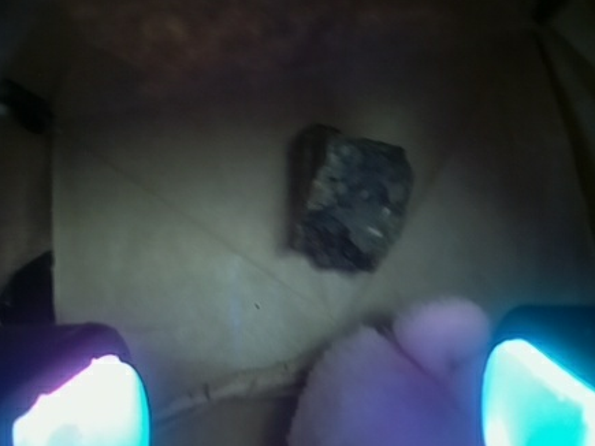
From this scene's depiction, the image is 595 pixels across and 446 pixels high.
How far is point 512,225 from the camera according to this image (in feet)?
0.45

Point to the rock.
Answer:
[349, 200]

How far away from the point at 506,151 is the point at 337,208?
6.4 centimetres

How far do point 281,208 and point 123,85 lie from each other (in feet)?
0.20

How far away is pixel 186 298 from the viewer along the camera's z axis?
0.13 m

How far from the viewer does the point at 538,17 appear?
0.429 ft

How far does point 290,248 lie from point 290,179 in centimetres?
2.1

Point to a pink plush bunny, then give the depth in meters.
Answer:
(401, 416), 0.088 meters

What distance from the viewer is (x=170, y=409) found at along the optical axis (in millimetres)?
127

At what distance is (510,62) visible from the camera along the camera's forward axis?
0.14 metres

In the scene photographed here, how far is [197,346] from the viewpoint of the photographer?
13.0 cm

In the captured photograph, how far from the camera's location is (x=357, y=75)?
145mm

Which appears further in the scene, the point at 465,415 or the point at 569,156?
the point at 569,156

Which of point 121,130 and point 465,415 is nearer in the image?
point 465,415

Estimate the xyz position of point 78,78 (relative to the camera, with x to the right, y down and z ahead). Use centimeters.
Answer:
(-6.3, -4.2, 12.6)

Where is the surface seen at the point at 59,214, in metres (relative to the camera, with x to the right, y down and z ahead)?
(-0.070, -0.002, 0.129)

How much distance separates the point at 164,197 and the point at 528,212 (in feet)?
0.36

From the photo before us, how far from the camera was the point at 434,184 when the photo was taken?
14.2 centimetres
